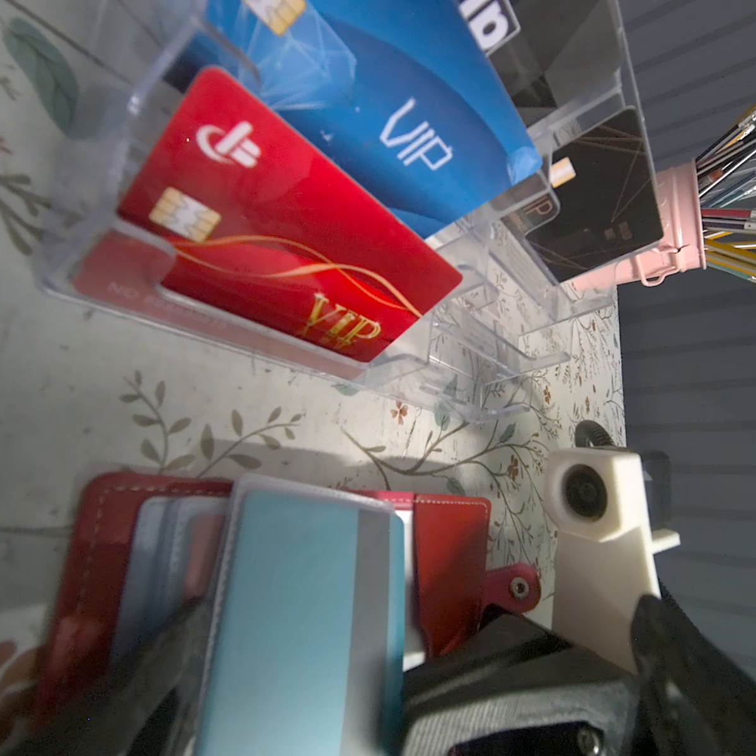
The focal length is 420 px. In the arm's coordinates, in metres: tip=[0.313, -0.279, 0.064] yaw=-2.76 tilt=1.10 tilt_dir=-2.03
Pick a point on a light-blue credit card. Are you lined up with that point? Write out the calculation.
Light-blue credit card: at (298, 622)
Going straight down, the gripper lands at: (316, 598)
Offset right in the picture ~ -0.005 m
Offset up in the picture ~ -0.004 m
Picture right, in the arm's axes = (cos(yaw), sin(yaw)) = (cos(-2.76), sin(-2.76)) = (-0.928, -0.372)
Picture up, in the arm's axes = (-sin(yaw), cos(yaw)) = (0.372, -0.928)
Move = offset right * picture right + offset up * picture up = -0.005 * (-0.928, -0.372) + (-0.004) * (0.372, -0.928) = (0.003, 0.006) m
New position = tip + move = (0.313, -0.279) + (0.003, 0.006) = (0.316, -0.273) m
Length of the move = sqrt(0.003**2 + 0.006**2) = 0.007 m
Lined up (within 0.02 m)? 0.007 < 0.02, so yes
